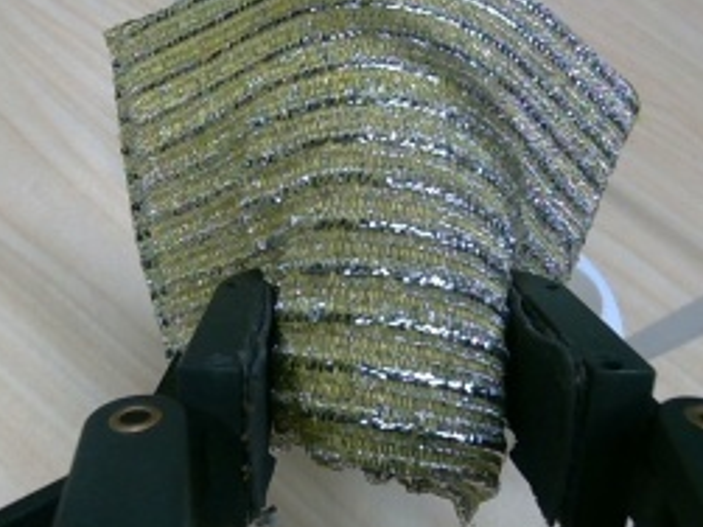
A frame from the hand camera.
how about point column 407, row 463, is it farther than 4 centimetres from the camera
Yep.

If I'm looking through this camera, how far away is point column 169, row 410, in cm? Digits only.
7.0

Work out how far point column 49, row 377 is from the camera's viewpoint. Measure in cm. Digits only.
16.8

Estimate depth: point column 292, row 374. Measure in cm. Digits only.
8.8

